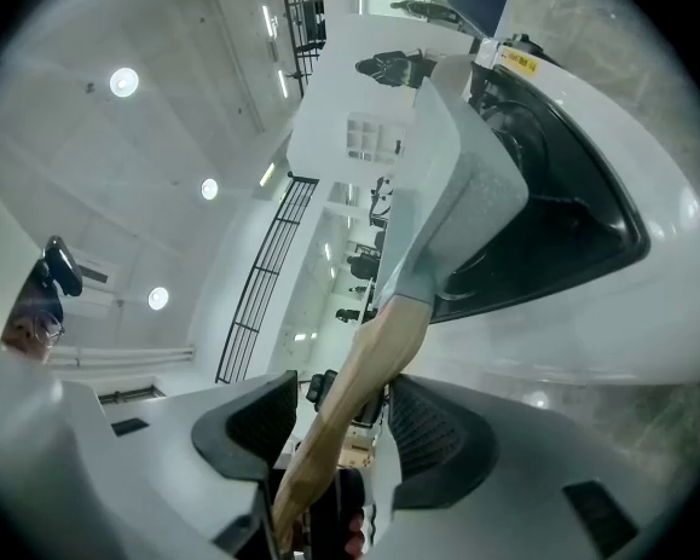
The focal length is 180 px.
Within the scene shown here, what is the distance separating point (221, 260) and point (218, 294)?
100.7 centimetres

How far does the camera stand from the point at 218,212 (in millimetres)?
4722

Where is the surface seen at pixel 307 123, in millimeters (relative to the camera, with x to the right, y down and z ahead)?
(-912, -3584, 3406)

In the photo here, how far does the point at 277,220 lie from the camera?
4994 millimetres

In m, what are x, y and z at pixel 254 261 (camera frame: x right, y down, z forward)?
(-2.567, -0.502, 4.551)

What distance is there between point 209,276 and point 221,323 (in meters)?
1.460

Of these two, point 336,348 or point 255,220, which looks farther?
point 336,348

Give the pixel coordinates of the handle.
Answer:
[359, 374]

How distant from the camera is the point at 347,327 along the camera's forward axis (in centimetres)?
754.9

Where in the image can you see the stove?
(589,225)

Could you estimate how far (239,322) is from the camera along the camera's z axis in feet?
13.362

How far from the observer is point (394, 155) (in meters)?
3.689

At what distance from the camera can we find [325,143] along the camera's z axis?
3.866 m

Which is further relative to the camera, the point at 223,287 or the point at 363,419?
the point at 223,287

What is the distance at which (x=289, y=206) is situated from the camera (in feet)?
16.880

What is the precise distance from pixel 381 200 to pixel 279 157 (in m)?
5.007

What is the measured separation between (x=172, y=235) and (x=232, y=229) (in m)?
1.764

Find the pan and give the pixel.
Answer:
[456,203]

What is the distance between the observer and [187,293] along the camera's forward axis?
3.964 metres

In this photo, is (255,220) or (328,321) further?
(328,321)
